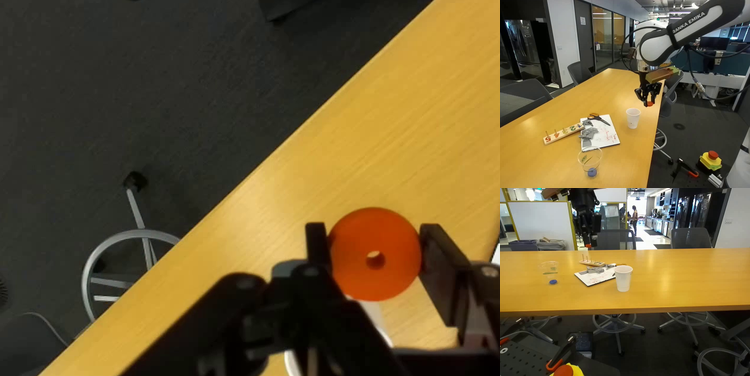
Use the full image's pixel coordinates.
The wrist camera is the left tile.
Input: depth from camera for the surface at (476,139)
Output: Roughly 36.3cm from the viewpoint.
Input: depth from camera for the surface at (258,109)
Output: Roughly 144.3cm from the viewpoint.
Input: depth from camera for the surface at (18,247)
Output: Roughly 186.5cm from the viewpoint.
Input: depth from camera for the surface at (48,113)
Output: Roughly 166.2cm from the viewpoint.
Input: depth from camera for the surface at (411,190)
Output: Roughly 39.1cm from the viewpoint.
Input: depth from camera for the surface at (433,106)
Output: Roughly 36.5cm from the viewpoint.
